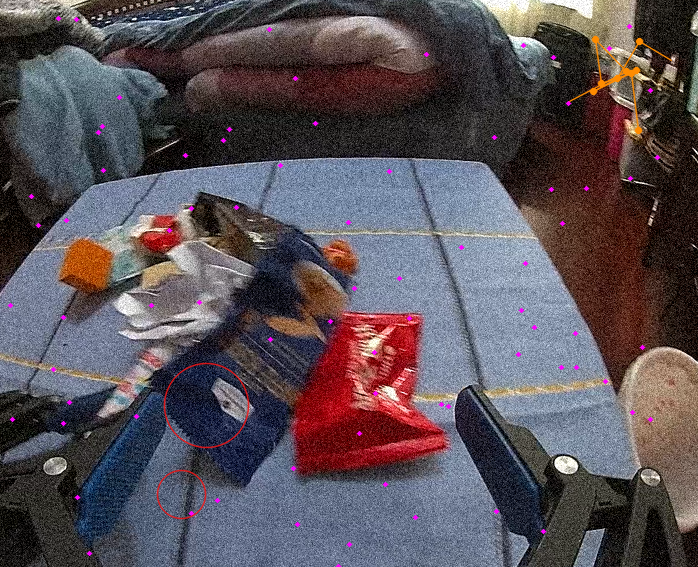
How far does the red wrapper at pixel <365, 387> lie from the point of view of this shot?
0.179 m

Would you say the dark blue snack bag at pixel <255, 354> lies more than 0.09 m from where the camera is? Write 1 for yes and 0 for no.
1

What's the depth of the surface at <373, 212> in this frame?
0.335 m

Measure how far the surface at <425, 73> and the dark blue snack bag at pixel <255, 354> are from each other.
0.450 m

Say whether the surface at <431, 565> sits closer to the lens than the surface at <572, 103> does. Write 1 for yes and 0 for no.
1

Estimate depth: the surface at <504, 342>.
0.226 m

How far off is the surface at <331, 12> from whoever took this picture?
0.440 m

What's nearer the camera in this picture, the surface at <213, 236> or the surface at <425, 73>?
the surface at <213, 236>

